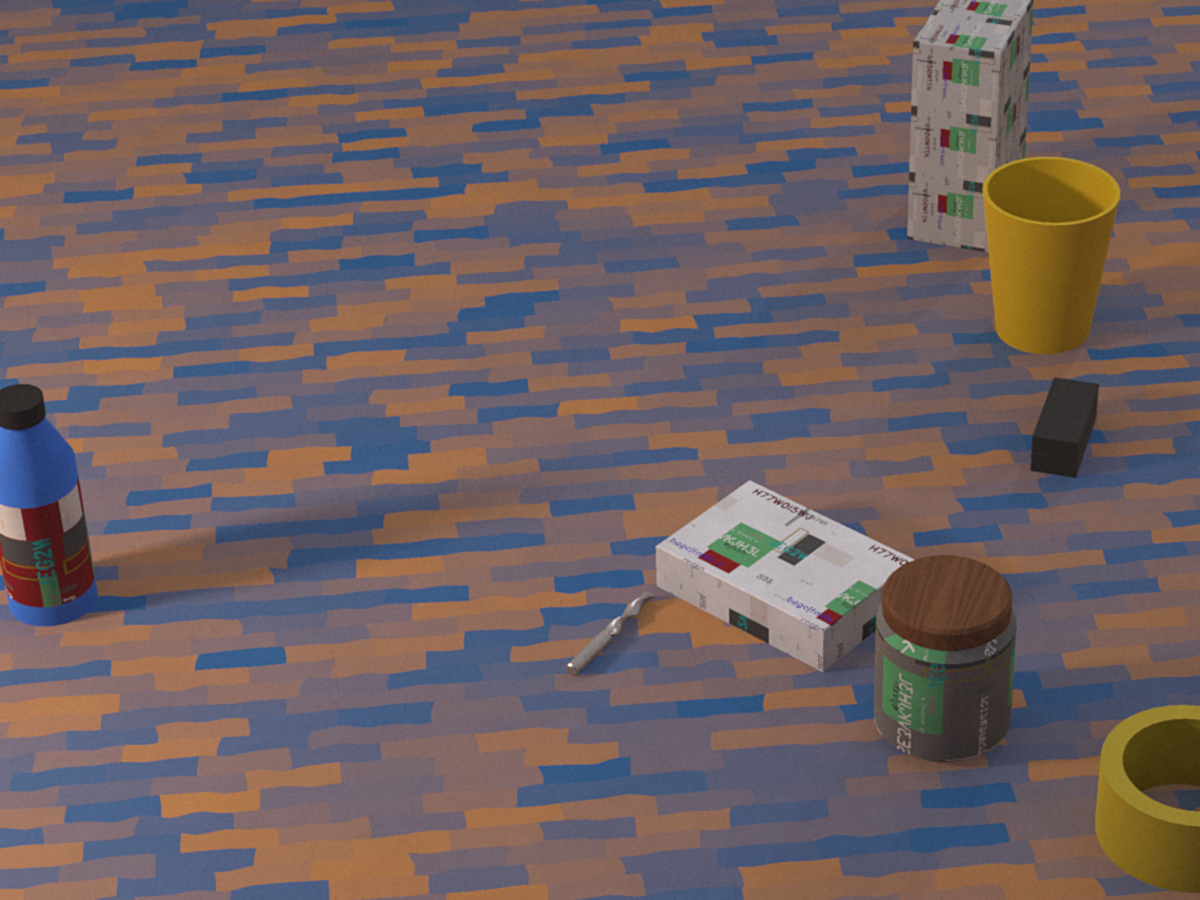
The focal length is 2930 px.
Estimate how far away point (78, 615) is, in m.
1.801
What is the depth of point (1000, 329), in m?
2.018
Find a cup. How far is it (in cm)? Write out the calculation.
Position in the image: (1047, 249)
Edge pixels: (1051, 157), (1051, 353)
Size in the image = 353 - 157 = 196 px
Actual size ~ 13.4 cm
Distance from the camera = focal length * actual size / size in the image = 2930 * 13.4 / 196 = 200.3 cm
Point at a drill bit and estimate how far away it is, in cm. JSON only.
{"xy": [606, 636], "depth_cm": 175.7}
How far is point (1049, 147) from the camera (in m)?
2.240
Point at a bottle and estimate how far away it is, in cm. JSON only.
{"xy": [41, 516], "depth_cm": 175.0}
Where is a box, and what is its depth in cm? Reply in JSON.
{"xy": [965, 114], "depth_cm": 206.0}
